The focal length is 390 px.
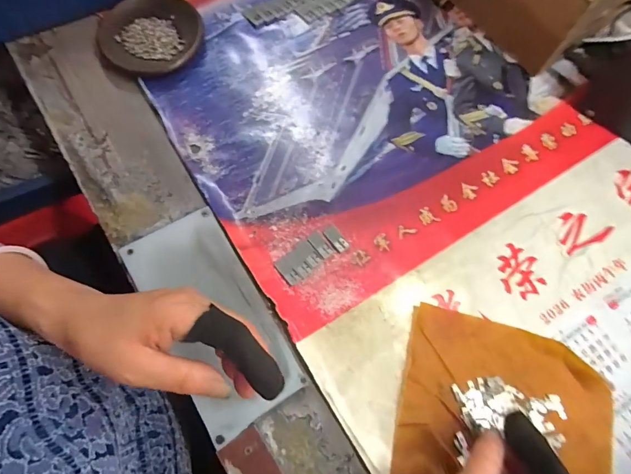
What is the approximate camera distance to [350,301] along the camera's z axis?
369 mm

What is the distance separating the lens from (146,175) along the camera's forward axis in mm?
413

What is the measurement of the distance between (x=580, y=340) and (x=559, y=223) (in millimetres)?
116

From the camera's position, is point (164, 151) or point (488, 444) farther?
point (164, 151)

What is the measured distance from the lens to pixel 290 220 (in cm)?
39.5

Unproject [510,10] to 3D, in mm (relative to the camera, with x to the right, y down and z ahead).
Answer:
(214, -248, 442)

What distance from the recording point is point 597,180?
1.363 ft

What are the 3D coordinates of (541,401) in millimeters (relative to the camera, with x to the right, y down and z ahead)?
(202, 147, 344)

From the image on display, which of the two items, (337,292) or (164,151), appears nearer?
(337,292)

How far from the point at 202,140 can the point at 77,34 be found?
8.85 inches

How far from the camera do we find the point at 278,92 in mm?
450

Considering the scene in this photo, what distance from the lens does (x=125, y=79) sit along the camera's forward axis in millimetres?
447

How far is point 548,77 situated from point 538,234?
19.4 cm

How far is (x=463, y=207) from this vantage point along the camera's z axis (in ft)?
1.340

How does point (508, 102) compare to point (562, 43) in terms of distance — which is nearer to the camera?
point (562, 43)

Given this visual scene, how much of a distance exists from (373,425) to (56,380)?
0.807 ft

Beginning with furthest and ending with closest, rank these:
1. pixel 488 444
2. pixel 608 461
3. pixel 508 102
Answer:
pixel 508 102
pixel 608 461
pixel 488 444

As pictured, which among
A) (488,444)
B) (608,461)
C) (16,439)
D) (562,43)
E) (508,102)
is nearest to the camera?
(16,439)

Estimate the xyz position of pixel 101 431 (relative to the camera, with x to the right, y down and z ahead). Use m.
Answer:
(-0.147, 0.134, 0.262)

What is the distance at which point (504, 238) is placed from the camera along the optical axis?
39.6cm

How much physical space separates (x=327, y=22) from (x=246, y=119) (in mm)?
165

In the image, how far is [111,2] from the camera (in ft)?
1.529

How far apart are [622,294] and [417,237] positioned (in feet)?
0.666
